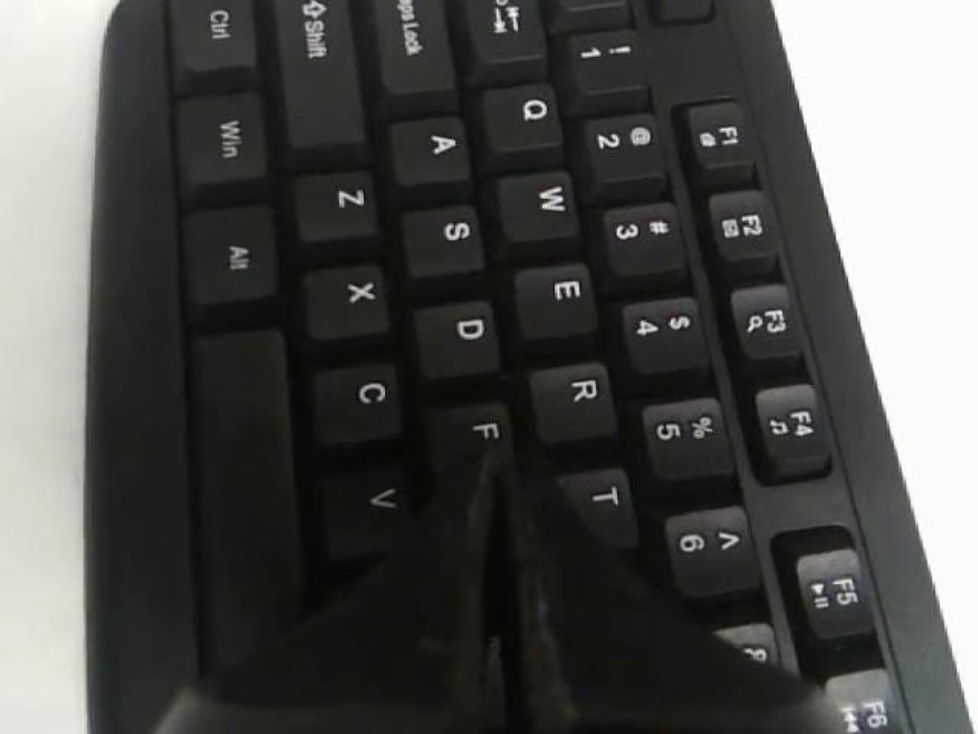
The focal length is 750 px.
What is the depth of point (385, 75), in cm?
14.8
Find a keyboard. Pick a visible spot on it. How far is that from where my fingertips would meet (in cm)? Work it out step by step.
Where the fingertips would meet: pixel (497, 549), depth ≈ 12.0 cm
Keyboard: pixel (408, 236), depth ≈ 14.1 cm
Forward = object depth − fingertip depth = 14.1 − 12.0 = 2.1 cm
Right of the fingertips ≈ -1.6 cm
Down from the fingertips ≈ -5.3 cm
Total distance = √(forward² + right² + down²) = √(2.1² + (-1.6)² + (-5.3)²) = 5.9 cm
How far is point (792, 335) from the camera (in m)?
0.14
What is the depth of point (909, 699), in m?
0.12
